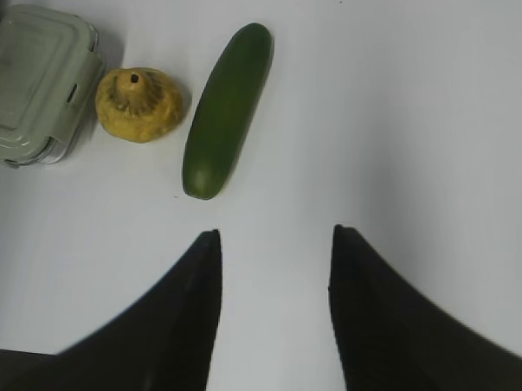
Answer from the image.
Input: in the frame, does the lunch box seen at (39, 79) sit left or right of the cucumber?
Output: left
Input: do the fingertips overshoot the cucumber when the gripper goes 510 millimeters forward? Answer yes or no.
Output: yes
Input: To reach the pear, does the lunch box seen at (39, 79) need to go left or right, judging by the image?
Output: right
